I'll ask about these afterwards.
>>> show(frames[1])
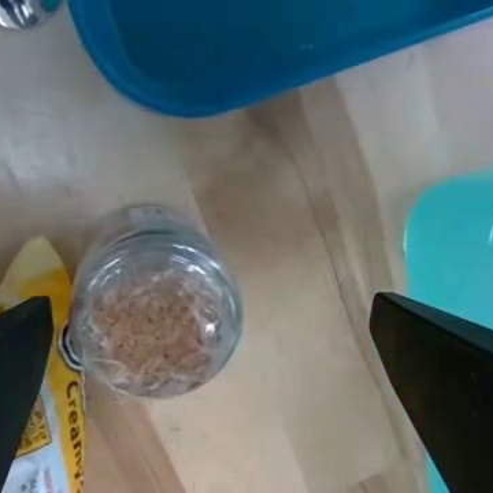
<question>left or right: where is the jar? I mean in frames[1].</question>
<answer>left</answer>
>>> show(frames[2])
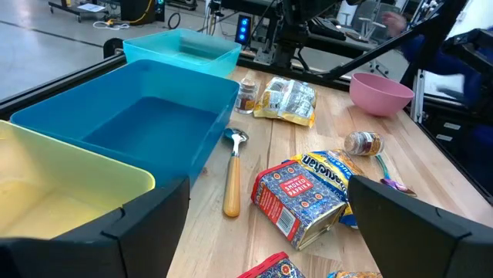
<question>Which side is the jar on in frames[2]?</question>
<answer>right</answer>
